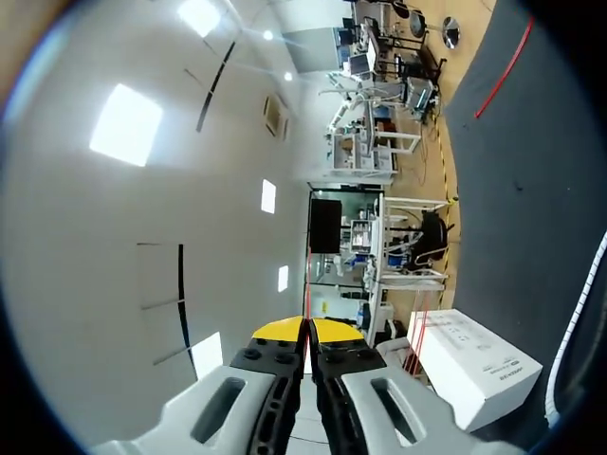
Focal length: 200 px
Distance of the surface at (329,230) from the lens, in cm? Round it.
225 centimeters.
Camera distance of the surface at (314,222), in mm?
I'd estimate 2230 millimeters.
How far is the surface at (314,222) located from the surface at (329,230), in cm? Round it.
That's roughly 20 centimeters.
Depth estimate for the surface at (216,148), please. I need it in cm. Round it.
217 centimeters or so.
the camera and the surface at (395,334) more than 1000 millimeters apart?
Yes.
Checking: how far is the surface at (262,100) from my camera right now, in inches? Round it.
Around 121 inches.
